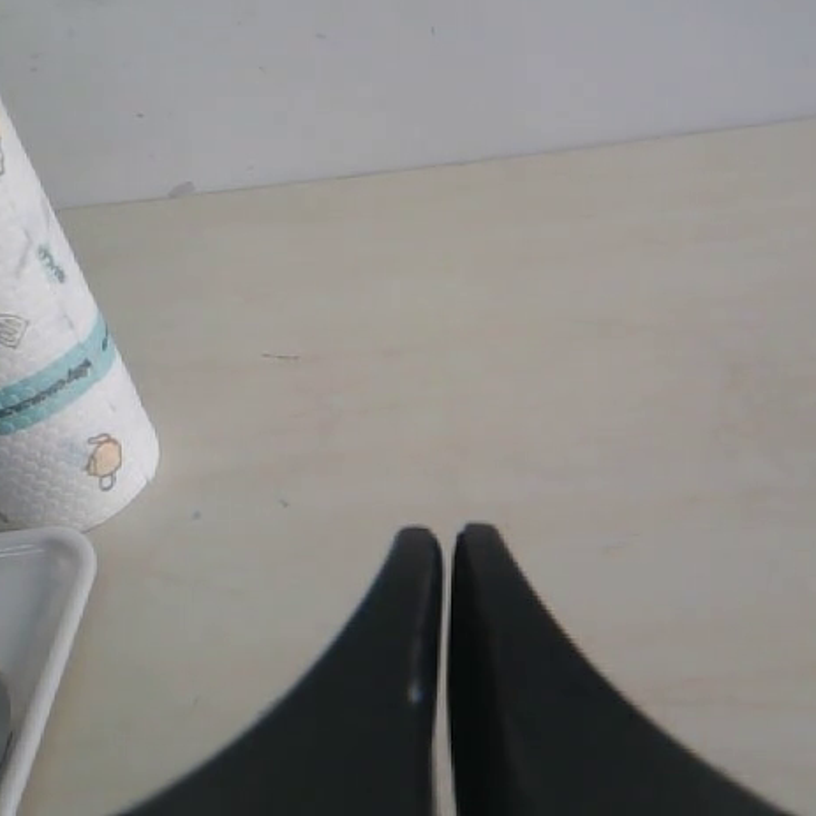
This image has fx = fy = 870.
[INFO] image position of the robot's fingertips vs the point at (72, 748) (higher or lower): higher
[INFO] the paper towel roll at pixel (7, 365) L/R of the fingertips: left
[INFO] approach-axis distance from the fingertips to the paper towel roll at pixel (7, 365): 0.219 metres
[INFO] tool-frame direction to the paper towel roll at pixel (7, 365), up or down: down
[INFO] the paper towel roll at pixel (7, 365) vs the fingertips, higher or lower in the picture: higher
